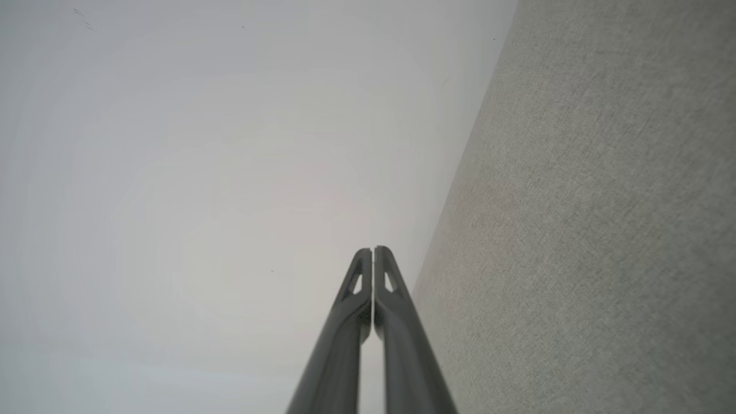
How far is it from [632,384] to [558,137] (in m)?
0.15

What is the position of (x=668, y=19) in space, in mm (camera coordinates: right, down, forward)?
(151, -93, 131)

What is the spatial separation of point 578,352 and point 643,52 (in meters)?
0.17

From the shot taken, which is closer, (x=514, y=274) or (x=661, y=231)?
(x=661, y=231)

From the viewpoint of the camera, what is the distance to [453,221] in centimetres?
39.3

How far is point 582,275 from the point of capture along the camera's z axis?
167mm

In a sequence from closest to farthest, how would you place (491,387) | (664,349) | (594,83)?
1. (664,349)
2. (594,83)
3. (491,387)

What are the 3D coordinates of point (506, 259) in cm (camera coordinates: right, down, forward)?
(12.0, 4.6, 24.4)

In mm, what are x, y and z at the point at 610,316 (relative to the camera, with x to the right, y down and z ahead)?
(130, 59, 147)

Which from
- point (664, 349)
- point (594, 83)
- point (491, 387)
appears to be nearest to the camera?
point (664, 349)

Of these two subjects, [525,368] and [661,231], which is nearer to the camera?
[661,231]

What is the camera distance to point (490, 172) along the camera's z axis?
29.9 centimetres

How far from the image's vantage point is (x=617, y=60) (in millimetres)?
159

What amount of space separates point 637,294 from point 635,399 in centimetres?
5.1

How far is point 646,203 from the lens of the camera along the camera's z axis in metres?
0.14

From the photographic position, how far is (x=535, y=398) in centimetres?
19.1

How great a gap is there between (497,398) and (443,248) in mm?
215

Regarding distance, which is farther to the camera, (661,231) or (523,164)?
(523,164)

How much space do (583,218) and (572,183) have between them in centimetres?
2.5

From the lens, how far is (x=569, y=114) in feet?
0.64

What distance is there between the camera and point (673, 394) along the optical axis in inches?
4.52

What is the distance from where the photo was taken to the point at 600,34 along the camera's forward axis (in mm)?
175

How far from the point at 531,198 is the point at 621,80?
0.10 meters
